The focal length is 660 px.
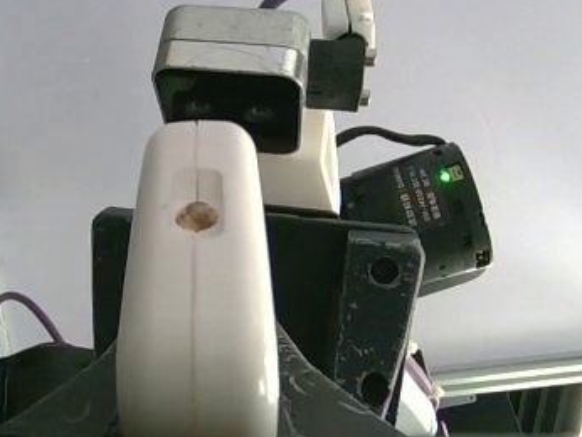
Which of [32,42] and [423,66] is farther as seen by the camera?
[423,66]

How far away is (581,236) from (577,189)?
0.220ft

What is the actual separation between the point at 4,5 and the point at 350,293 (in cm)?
55.1

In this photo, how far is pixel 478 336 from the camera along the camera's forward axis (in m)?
0.892

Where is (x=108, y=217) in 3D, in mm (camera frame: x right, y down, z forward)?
(-54, 0, 190)

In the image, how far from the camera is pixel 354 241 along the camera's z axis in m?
0.190

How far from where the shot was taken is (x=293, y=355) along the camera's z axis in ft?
0.368

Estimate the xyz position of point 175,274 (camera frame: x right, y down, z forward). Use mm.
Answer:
(-13, 6, 73)

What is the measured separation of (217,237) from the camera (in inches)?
3.05

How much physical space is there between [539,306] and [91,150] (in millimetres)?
601

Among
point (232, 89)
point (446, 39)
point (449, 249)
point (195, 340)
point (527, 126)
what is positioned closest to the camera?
point (195, 340)

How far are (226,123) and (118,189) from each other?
63.6 centimetres

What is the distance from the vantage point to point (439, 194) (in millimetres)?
277

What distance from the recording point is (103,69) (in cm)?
64.7

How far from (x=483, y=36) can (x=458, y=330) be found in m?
0.376

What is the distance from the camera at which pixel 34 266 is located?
0.726m

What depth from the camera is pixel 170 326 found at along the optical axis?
0.068 m

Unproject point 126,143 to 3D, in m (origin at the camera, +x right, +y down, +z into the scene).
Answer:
(-0.175, -0.080, 0.685)

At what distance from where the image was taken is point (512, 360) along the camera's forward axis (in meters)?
0.921

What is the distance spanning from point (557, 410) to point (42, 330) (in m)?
2.982

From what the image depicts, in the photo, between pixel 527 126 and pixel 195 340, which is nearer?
pixel 195 340

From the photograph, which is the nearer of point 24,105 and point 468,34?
point 24,105

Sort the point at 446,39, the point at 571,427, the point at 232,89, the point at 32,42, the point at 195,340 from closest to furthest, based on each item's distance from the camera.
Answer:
1. the point at 195,340
2. the point at 232,89
3. the point at 32,42
4. the point at 446,39
5. the point at 571,427
